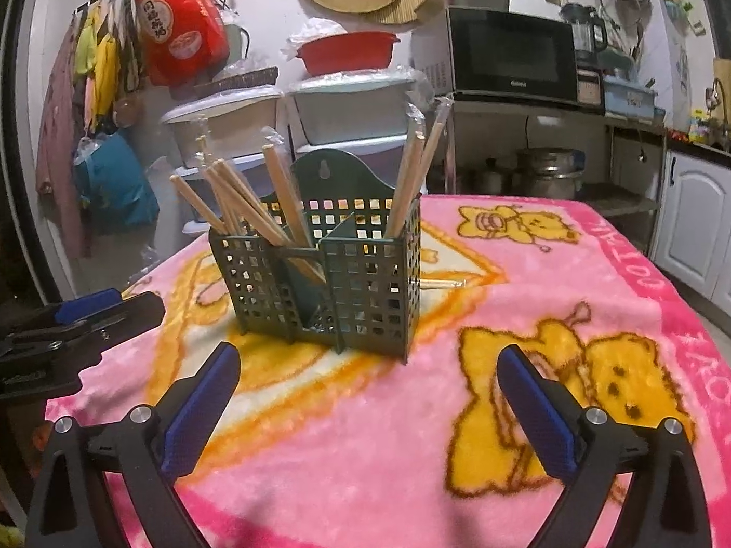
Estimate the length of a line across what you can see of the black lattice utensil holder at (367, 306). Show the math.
Physical size ≈ 17.4 cm
Opposite edges: (304, 340), (331, 149)
Size in pixels = √((331 − 304)² + (340 − 149)²) = 193 px
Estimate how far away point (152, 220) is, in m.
1.01
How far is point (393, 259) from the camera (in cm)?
21.8
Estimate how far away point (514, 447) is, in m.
0.16
